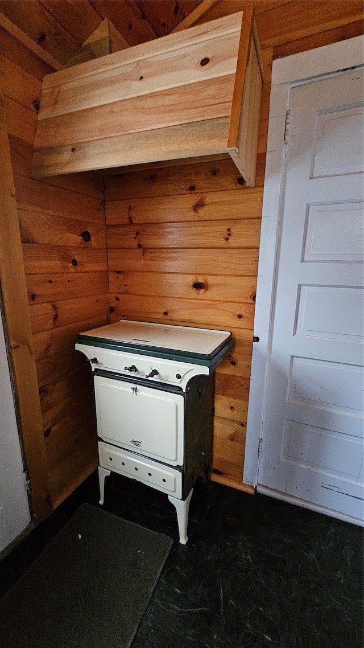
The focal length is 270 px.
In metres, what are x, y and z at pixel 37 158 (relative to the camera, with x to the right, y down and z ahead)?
(-0.62, -0.71, 1.17)

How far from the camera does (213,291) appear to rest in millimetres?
1439

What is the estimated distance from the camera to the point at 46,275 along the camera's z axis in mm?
1315

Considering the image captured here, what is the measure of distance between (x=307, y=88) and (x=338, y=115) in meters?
0.17

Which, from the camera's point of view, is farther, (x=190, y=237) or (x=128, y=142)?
(x=190, y=237)

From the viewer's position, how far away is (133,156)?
1.00 meters

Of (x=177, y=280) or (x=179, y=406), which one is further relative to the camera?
(x=177, y=280)

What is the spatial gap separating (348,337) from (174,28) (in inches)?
66.7

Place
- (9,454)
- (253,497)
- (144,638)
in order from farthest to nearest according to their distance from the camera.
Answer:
(253,497) > (9,454) > (144,638)

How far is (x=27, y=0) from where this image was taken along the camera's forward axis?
1.01m

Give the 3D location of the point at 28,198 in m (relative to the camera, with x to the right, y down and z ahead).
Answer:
(-0.67, -0.55, 1.20)

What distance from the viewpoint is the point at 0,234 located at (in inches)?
42.6

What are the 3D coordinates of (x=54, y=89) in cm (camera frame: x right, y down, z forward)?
(-53, -98, 114)

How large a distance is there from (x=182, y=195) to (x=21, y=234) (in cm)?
79

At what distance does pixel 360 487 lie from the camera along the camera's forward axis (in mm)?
1358

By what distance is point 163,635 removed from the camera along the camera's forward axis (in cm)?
99

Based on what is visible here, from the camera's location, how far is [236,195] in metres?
1.30

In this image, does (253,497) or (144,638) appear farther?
(253,497)

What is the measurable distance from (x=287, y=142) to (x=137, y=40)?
0.91m

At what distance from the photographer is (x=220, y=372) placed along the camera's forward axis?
152 cm

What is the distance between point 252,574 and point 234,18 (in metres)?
2.07

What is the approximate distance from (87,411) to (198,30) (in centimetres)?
184

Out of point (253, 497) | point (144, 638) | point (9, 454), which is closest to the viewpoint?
point (144, 638)
